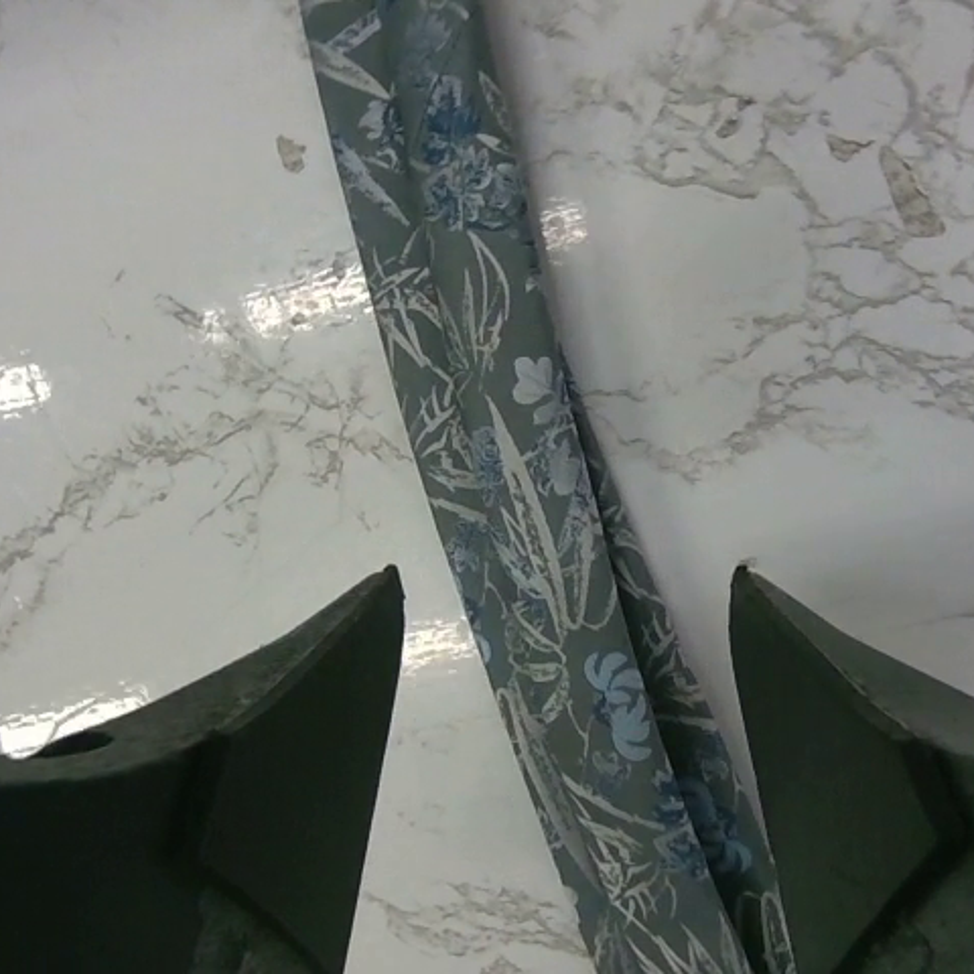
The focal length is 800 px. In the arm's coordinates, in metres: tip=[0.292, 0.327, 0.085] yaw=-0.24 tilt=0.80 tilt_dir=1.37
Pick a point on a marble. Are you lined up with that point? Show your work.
Marble: pixel (169, 457)
Going straight down, the gripper lands at: (576, 554)
Gap right in the image ≈ -0.120 m
Gap up in the image ≈ 0.025 m
Image right, in the arm's axes = (cos(yaw), sin(yaw)) = (cos(-0.24), sin(-0.24)) = (0.971, -0.238)
Image up, in the arm's axes = (-sin(yaw), cos(yaw)) = (0.238, 0.971)
Move = gap right × image right + gap up × image up = -0.120 × (0.971, -0.238) + 0.025 × (0.238, 0.971) = (-0.111, 0.053) m
Goal = tip + move = (0.292, 0.327) + (-0.111, 0.053) = (0.181, 0.380) m
Distance to move = √((-0.111)² + 0.053²) = 0.123 m
Lined up (within 0.02 m)? 0.123 ≥ 0.02, so no
